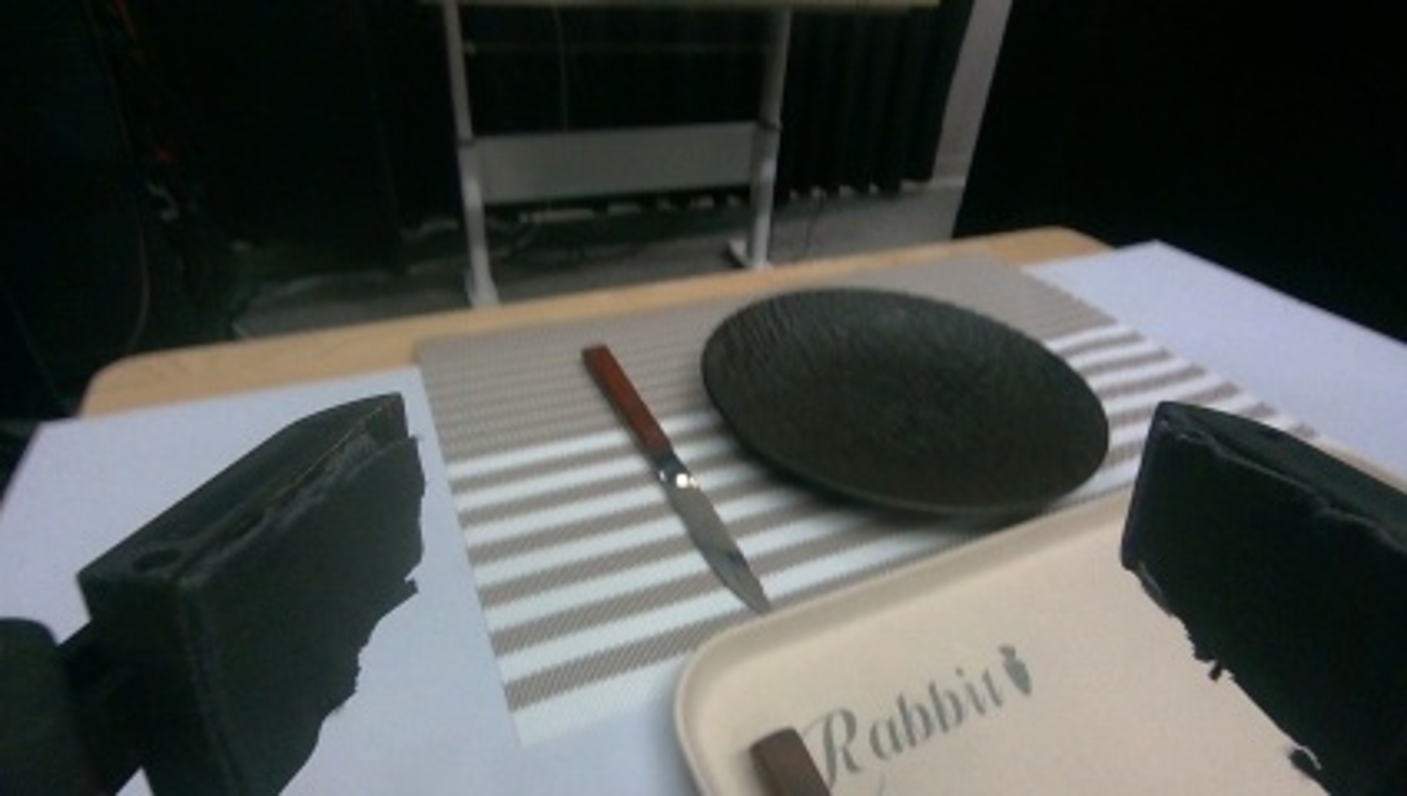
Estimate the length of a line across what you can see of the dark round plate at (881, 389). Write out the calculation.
Actual span ≈ 20.2 cm
Edges: (704, 351), (1103, 451)
Apparent span = sqrt((1103 - 704)^2 + (451 - 351)^2) = 411 px
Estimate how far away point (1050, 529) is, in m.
0.309
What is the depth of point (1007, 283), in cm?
55.1
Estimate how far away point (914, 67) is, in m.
2.421
